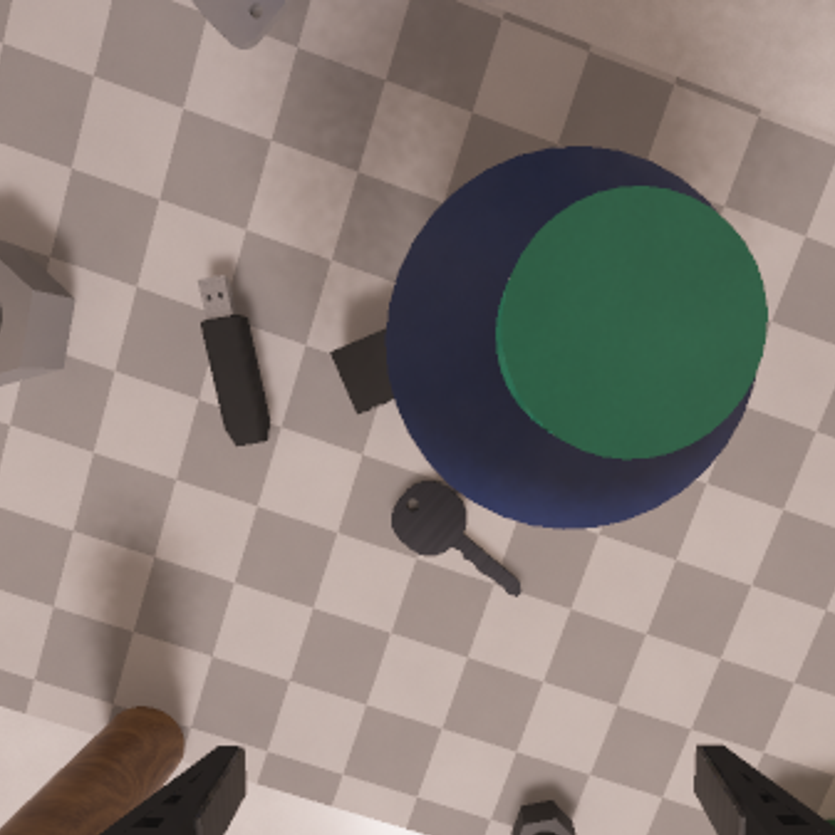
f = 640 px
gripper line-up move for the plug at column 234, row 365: 7.1 centimeters to the left and 7.2 centimeters up
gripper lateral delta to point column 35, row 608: 14.5 centimeters to the left
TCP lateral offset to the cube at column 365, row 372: 3.0 centimeters to the left
